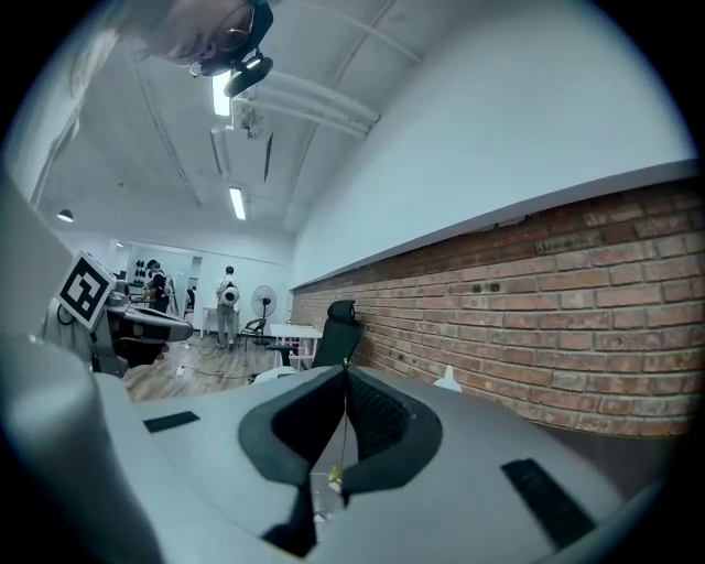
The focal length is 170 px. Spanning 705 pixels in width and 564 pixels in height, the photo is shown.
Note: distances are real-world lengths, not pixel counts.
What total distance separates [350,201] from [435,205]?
0.993 meters

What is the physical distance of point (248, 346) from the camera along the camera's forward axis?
3.154m

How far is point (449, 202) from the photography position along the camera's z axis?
21.95 inches

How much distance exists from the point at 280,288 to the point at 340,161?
131.45 inches

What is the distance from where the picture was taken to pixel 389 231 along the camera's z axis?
34.96 inches

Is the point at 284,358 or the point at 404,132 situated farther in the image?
the point at 284,358

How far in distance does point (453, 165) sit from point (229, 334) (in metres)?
4.143

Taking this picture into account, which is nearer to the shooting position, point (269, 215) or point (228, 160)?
point (228, 160)

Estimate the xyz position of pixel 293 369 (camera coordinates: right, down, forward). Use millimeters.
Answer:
(-431, 659, 1163)

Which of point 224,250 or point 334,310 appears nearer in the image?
point 334,310

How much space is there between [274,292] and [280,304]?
1.729ft

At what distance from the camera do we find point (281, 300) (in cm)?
419.9

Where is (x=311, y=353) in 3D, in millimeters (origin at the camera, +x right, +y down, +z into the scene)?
(-436, 785, 1787)

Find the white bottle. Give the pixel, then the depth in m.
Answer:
[447, 380], 0.316 m

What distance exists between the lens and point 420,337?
764 millimetres

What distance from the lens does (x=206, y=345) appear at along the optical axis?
2631 millimetres

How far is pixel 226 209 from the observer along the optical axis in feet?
11.851

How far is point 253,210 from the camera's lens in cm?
346.6
